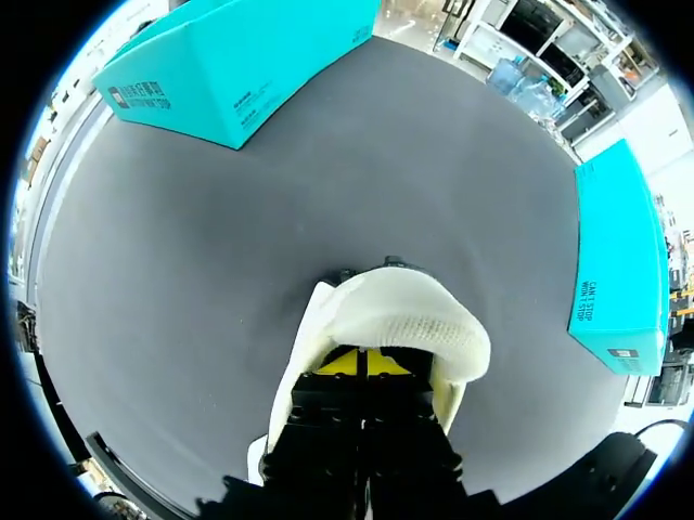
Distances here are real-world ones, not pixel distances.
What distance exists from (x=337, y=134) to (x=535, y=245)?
236 mm

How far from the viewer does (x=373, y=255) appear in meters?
0.17

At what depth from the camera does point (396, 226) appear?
17.8cm

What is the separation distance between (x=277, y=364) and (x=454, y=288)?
0.15 m

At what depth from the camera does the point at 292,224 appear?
167 millimetres

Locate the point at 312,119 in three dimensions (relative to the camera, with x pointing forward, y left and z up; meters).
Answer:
(0.185, 0.050, 0.143)

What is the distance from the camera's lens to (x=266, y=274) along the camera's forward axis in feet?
0.52

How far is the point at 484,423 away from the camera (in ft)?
0.53

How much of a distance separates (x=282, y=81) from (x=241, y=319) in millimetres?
219

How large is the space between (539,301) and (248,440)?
312 mm

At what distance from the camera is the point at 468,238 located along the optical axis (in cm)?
18.6

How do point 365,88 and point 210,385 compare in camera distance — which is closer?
point 210,385

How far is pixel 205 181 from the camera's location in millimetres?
161

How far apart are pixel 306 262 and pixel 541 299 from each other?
240 mm

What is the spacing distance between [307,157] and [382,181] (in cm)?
6.8

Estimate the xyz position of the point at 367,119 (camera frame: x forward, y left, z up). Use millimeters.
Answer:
(193, -3, 146)

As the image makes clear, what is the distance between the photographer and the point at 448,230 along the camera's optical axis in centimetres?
18.5

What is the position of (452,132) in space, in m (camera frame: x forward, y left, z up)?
(0.207, -0.097, 0.148)

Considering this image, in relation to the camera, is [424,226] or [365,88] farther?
[365,88]

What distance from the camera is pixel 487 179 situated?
0.664ft

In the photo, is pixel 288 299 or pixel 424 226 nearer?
pixel 288 299
